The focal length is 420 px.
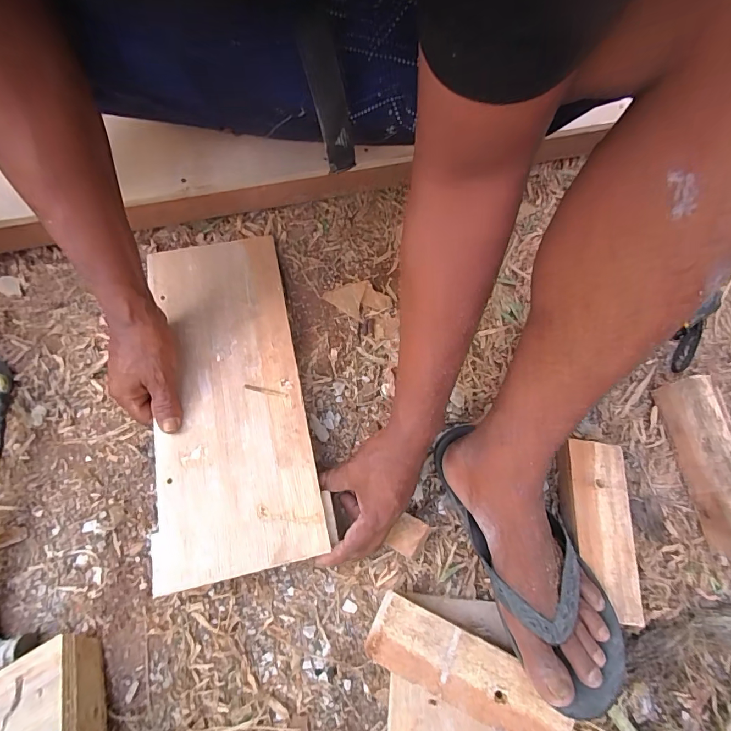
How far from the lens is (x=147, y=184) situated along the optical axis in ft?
1.581

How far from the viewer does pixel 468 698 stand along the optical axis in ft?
1.185

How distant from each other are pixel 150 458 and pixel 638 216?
50.4 centimetres

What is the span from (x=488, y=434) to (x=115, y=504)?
0.411 metres

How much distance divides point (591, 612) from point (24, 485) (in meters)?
0.600

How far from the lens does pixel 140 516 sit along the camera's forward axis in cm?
46.3

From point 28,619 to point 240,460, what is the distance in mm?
279

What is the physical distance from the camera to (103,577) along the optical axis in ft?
1.456

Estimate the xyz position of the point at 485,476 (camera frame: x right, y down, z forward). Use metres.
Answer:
(0.110, 0.102, 0.380)

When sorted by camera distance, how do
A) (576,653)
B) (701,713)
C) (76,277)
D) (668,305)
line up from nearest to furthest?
(668,305)
(576,653)
(701,713)
(76,277)

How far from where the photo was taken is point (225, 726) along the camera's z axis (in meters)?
0.398

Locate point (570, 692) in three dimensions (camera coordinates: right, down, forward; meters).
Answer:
(0.164, 0.262, 0.335)

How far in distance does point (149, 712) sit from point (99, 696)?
4.9 centimetres

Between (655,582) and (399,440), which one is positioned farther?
(655,582)

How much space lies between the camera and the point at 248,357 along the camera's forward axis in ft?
1.554

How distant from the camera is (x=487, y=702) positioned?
362mm

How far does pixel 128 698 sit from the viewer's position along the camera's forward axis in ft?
1.334

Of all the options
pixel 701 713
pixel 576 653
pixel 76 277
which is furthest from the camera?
pixel 76 277

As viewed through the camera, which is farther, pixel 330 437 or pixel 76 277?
pixel 76 277

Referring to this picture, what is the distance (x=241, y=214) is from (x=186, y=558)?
42.7cm

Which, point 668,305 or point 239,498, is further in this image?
point 239,498

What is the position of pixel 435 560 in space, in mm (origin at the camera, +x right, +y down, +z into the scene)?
(74, 206, 442)

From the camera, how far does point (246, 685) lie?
40.6 centimetres
